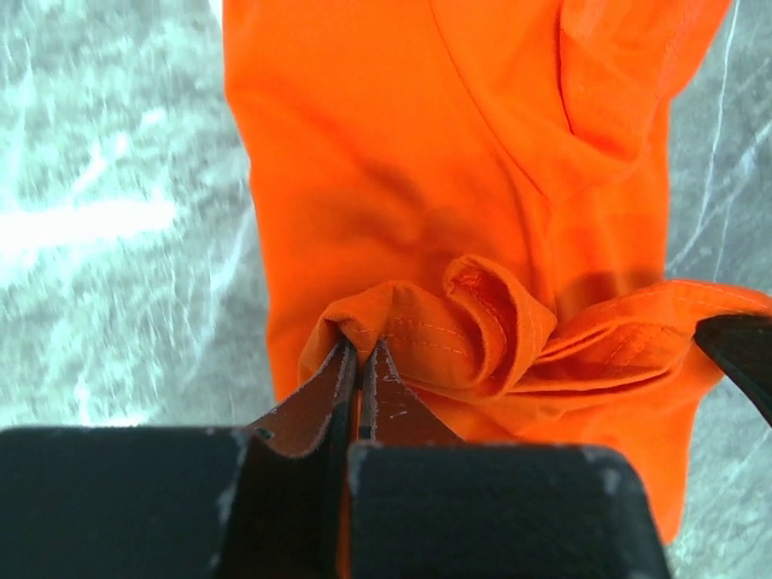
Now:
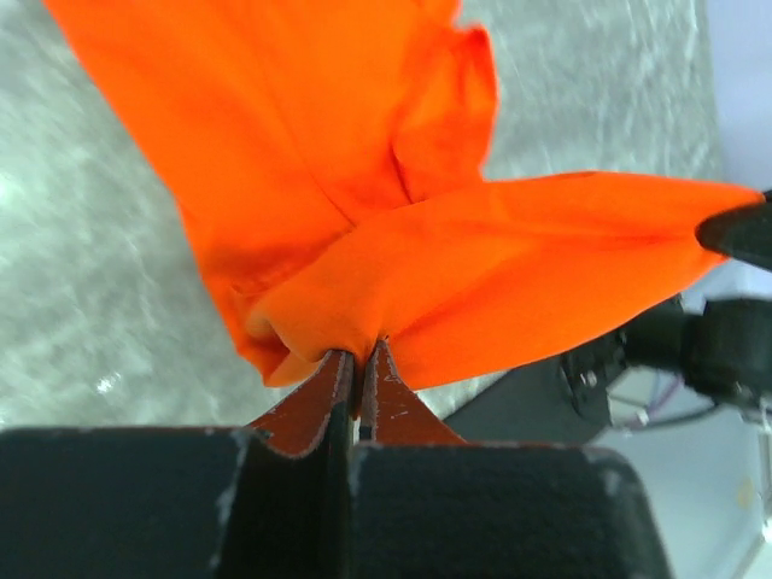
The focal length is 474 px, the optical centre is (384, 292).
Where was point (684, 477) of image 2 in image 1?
out of view
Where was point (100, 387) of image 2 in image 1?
out of view
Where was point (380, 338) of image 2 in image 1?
moved
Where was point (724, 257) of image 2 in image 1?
moved
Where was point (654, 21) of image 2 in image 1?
out of view
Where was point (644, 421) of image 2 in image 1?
out of view
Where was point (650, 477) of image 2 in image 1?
out of view
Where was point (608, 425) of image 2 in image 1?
out of view
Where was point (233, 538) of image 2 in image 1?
on the gripper
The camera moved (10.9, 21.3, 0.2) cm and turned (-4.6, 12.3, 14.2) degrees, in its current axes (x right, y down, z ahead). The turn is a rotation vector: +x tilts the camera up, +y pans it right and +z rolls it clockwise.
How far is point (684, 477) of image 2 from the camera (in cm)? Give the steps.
In image 1: out of view, so can't triangulate
Depth by eye ~ 59.3 cm
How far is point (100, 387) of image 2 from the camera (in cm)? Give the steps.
In image 1: out of view, so can't triangulate
Depth by eye ~ 23.2 cm
